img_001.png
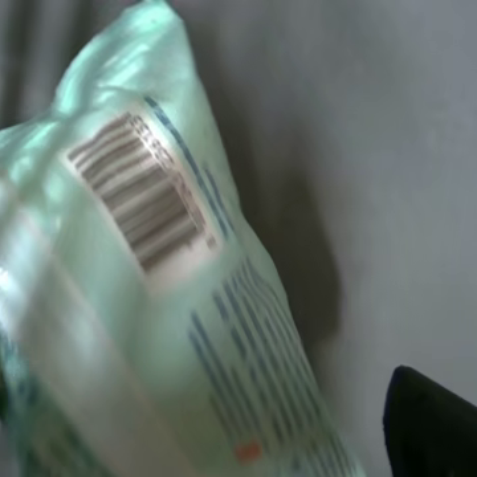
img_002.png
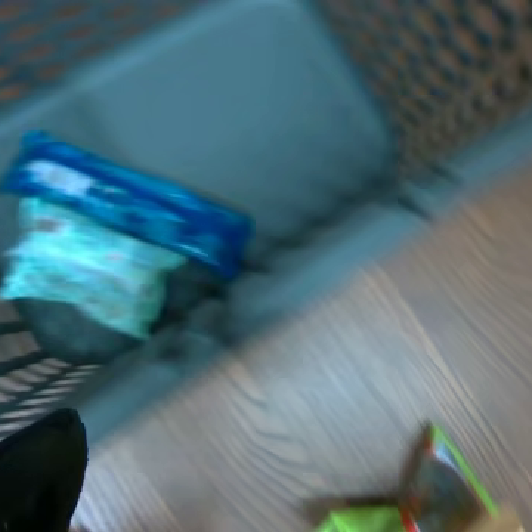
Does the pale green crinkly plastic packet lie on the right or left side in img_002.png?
Left
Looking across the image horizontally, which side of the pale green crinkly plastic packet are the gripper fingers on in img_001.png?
Right
